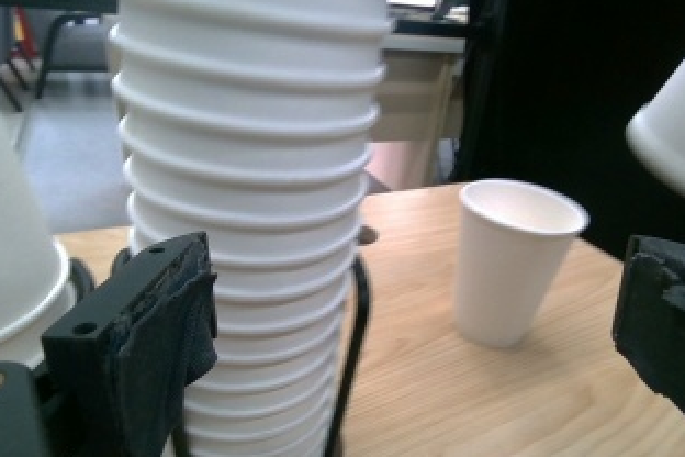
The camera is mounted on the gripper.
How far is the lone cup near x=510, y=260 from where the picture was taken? Around 32.3 centimeters.
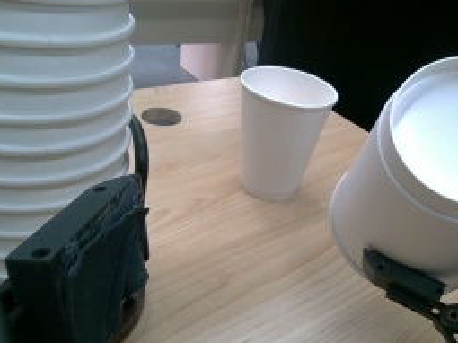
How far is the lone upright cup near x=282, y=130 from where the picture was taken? Around 33.3 centimeters.
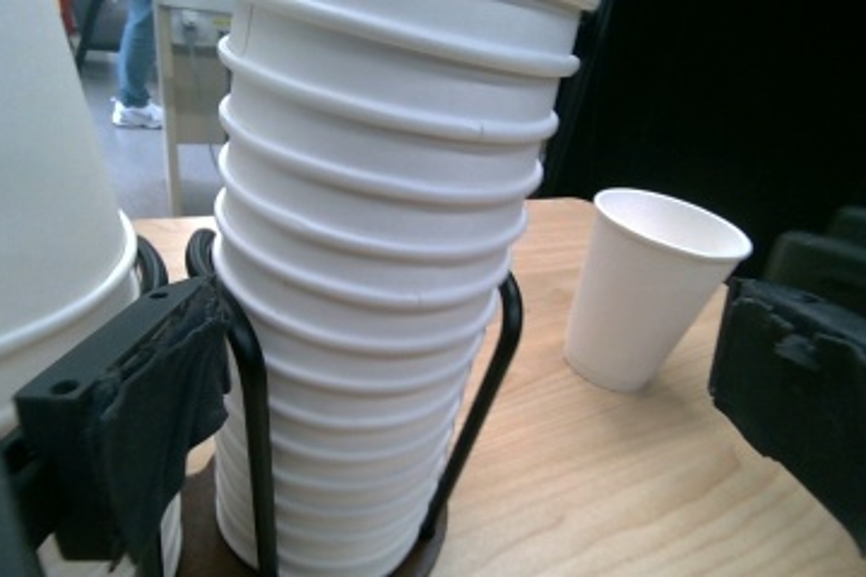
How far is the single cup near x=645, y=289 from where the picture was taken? Around 29.1 centimeters.
